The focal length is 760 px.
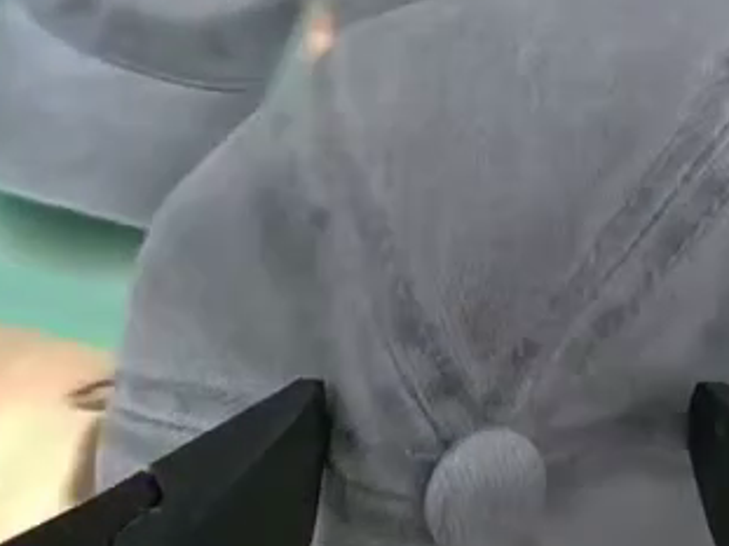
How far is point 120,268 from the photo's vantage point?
369mm

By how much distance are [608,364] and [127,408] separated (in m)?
0.08

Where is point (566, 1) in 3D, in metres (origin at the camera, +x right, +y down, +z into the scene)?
(0.028, -0.038, 0.104)

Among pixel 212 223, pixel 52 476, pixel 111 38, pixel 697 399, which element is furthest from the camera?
pixel 111 38

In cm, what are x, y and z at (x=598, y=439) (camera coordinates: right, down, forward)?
(3.4, 2.4, 10.7)

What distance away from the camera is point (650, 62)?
101 mm

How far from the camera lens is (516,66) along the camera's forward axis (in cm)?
10.5

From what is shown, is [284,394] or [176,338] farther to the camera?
[176,338]

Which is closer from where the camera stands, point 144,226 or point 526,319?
point 526,319

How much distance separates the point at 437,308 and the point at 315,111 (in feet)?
0.11

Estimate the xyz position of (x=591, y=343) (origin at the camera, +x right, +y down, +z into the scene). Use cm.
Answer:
(3.2, 1.0, 10.5)

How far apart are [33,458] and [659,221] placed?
11.57 inches

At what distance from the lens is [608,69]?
10.2 centimetres

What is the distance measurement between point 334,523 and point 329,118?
6.0 centimetres

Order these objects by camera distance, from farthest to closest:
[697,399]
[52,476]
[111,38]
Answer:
[111,38], [52,476], [697,399]

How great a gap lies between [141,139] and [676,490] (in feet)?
1.00

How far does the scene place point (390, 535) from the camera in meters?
0.11

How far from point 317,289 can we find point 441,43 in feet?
0.13

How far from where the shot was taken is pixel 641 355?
105mm

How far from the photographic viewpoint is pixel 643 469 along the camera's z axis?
4.24 inches

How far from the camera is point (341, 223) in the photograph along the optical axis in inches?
4.35

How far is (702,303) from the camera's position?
0.10 m

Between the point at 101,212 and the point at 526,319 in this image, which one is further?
the point at 101,212
